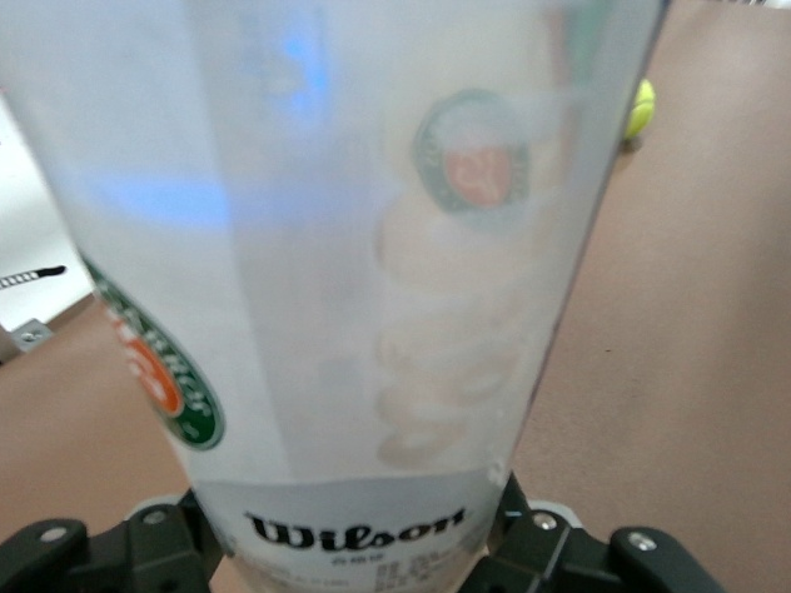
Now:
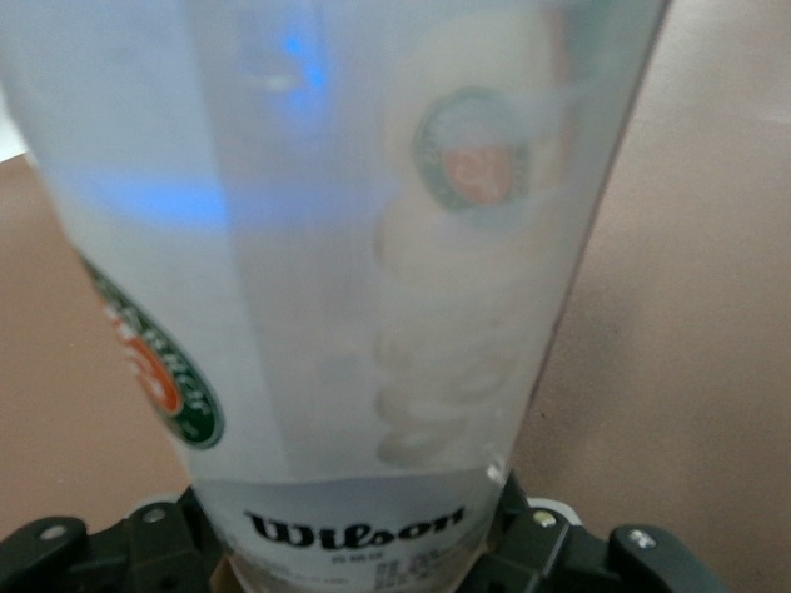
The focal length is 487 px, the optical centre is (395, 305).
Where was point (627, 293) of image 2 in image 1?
[661, 491]
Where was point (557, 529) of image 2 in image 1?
on the gripper
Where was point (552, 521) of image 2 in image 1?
on the gripper
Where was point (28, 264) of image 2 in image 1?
[137, 408]
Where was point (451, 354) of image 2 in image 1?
moved
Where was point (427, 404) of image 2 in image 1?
moved
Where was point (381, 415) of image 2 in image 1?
moved
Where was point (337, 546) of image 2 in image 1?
moved
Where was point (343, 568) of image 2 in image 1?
moved
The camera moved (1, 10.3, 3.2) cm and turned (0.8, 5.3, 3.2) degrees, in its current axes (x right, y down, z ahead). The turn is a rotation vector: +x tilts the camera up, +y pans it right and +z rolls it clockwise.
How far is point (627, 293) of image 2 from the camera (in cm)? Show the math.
Match in image 1: (661, 491)
Lens distortion: small
With the camera's turn undone = (661, 491) rotated by (-0.8, -5.3, -3.2) degrees = (616, 477)
Disparity in y = 477 − 293 = 184 px
Pixels from centre = 477 − 305 = 172 px
Depth = (focal length × move down − pixels from centre × move ahead) / disparity = (487 × 10.3 − 172 × 3.2) / 184 = (5016.1 − 550.4) / 184 = 4465.7 / 184 = 24.3 cm
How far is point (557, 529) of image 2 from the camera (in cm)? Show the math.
Match in image 1: it moves with the camera, so can't triangulate
Depth ≈ 10.2 cm
